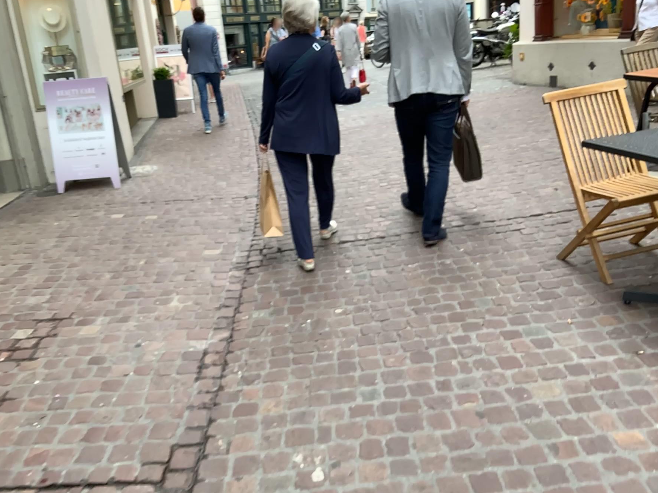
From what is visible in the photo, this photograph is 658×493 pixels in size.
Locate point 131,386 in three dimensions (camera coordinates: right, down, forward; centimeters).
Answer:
(-87, 62, 260)

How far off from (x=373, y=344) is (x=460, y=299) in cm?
57

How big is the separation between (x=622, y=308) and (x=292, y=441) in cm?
162

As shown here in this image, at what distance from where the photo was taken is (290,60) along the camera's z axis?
133 inches

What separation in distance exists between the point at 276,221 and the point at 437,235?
4.20 ft

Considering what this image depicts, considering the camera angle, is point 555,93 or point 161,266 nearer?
point 555,93

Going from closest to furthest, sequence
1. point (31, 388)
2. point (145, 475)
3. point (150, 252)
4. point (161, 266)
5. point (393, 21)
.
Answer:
point (145, 475), point (31, 388), point (393, 21), point (161, 266), point (150, 252)

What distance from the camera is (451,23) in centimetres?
343

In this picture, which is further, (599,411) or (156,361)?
(156,361)

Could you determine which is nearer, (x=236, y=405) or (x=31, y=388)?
(x=236, y=405)

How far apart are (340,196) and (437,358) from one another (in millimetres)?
2593

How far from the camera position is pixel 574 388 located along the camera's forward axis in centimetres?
225

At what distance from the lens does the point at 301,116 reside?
3460 millimetres

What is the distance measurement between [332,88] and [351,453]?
85.6 inches

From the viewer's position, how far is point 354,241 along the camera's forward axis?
4.01 m

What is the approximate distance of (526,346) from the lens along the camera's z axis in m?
2.54

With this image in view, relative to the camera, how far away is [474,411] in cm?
219

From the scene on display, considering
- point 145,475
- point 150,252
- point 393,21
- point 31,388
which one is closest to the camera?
point 145,475

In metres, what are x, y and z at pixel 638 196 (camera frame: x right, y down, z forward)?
(1.46, -0.24, 2.85)

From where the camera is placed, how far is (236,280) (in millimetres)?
3638

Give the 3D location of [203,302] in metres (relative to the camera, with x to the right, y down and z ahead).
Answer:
(-0.71, 0.32, 3.37)

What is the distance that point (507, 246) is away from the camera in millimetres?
3564

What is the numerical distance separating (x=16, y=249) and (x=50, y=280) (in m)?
0.81
